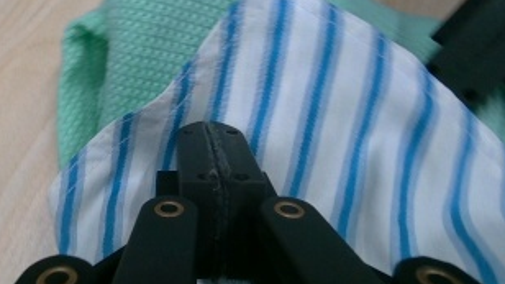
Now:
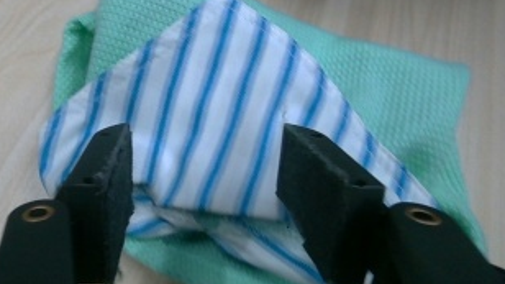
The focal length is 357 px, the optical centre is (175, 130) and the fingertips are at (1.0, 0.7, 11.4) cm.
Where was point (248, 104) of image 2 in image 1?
[322, 131]
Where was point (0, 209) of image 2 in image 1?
out of view
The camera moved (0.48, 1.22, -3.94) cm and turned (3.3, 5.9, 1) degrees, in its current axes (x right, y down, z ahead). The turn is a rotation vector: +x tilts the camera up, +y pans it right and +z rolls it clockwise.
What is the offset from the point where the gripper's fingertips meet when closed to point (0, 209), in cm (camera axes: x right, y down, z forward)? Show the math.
Match in image 1: out of view, so can't triangulate
Depth ≈ 14.0 cm
Right of the camera = (x - centre x) * depth / focal length = (0 - 175) * 14.0 / 357 = -6.9 cm
Down from the camera = (y - centre y) * depth / focal length = (209 - 130) * 14.0 / 357 = 3.1 cm
Offset = (right, down, depth) - fingertips = (-6.9, 3.1, 14.0) - (1.0, 0.7, 11.4) = (-7.9, 2.4, 2.6) cm
Between the fingers? no
